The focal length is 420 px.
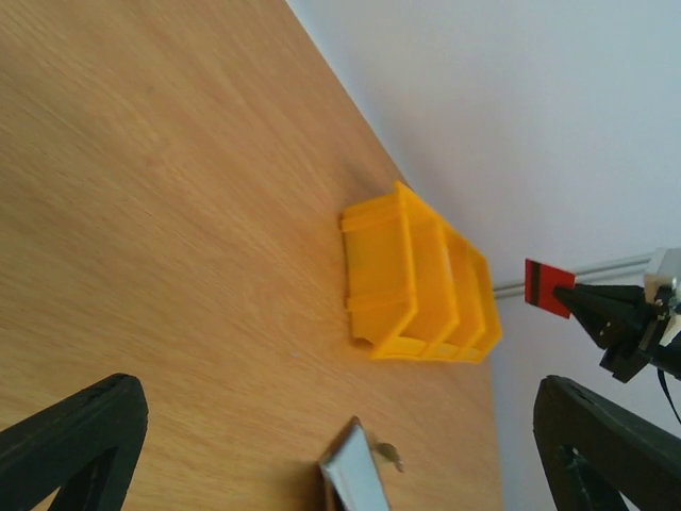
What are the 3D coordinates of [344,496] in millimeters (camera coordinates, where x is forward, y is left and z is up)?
(333, -6, -197)

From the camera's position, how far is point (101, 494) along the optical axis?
8.0cm

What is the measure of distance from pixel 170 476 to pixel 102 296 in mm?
108

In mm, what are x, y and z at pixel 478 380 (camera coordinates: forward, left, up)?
(775, -264, -239)

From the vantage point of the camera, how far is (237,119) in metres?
0.360

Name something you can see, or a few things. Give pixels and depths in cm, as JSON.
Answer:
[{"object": "red credit card", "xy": [548, 289], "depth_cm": 46.8}]

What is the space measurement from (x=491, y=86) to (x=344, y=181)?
26.4 centimetres

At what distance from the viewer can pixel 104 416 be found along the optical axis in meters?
0.080

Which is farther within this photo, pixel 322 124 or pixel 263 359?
pixel 322 124

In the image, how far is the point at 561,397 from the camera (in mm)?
85

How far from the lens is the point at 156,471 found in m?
0.226

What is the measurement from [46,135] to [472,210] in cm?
70.3

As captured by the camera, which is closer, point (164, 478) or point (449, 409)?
point (164, 478)

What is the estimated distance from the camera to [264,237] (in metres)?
0.352

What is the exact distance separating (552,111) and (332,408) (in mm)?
521

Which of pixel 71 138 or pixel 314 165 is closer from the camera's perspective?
pixel 71 138

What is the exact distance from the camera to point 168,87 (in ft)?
0.986

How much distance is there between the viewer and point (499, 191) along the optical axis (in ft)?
2.435
